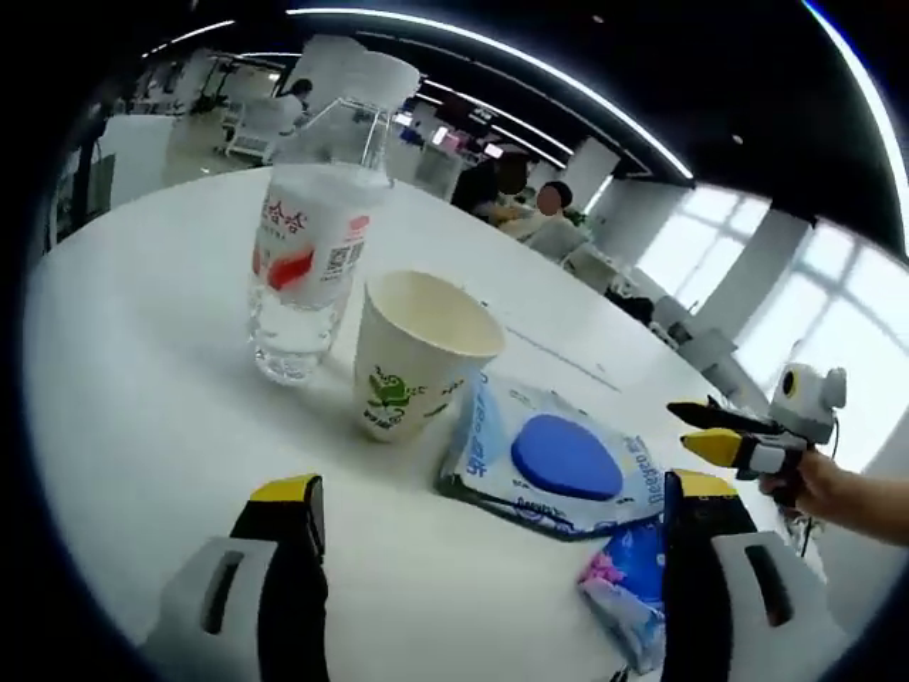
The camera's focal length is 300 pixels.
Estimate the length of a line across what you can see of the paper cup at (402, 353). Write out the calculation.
Physical size ≈ 9.1 cm
Endpoints: (355, 410), (458, 287)
Apparent size = sqrt((458 - 355)^2 + (410 - 287)^2) = 160 px
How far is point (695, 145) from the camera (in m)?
2.54
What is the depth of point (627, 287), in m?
2.91
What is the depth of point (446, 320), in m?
0.17
